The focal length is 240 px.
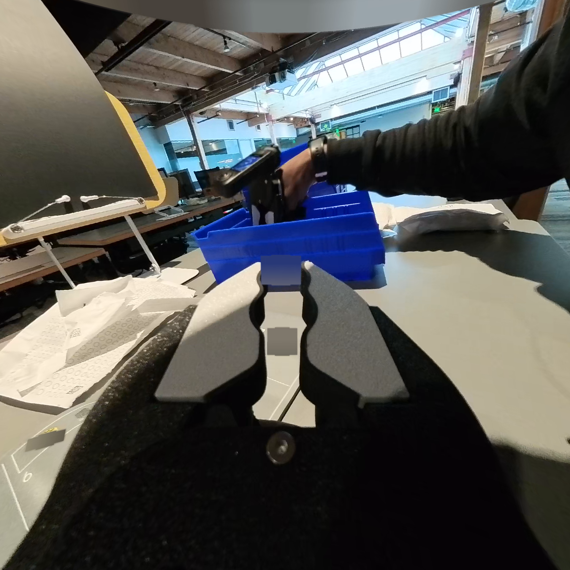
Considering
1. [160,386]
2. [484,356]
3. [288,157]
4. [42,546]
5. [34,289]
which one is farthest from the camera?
[34,289]

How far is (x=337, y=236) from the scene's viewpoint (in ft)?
1.074

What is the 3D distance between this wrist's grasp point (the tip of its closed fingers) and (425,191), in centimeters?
36.5

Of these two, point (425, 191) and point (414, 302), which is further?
point (425, 191)

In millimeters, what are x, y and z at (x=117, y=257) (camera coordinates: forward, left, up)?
(1804, 1264, 209)

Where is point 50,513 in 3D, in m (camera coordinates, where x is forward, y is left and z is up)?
(0.043, 0.043, -0.042)

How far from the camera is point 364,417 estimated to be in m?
0.062

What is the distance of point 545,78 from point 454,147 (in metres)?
0.096

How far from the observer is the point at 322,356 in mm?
73

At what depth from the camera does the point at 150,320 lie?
1.078ft

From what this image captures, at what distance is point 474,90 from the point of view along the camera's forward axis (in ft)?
13.676

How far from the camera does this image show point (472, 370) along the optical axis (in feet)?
0.638

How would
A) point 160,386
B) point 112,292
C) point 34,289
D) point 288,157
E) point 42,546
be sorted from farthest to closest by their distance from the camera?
point 34,289, point 288,157, point 112,292, point 160,386, point 42,546

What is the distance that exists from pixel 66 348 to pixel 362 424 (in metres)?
0.345

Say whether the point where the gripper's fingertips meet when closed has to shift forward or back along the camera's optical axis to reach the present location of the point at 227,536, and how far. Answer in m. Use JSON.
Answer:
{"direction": "back", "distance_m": 0.104}

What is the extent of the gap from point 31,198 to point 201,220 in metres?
1.757

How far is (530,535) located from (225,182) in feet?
1.313

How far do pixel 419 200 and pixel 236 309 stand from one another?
87.4 centimetres

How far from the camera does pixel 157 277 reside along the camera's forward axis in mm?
524

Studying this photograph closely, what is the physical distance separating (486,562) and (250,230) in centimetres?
34.9

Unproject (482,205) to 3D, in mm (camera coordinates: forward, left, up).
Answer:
(484, -399, 161)

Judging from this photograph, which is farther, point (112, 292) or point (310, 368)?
point (112, 292)

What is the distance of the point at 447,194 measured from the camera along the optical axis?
379 millimetres

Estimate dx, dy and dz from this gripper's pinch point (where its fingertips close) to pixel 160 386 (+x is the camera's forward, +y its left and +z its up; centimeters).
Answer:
(-7.8, 3.3, -3.8)

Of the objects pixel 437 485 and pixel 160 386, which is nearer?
pixel 437 485

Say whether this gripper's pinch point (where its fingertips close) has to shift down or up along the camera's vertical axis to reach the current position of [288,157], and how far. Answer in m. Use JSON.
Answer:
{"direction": "up", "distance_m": 0.268}

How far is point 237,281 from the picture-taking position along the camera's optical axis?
10.8 cm
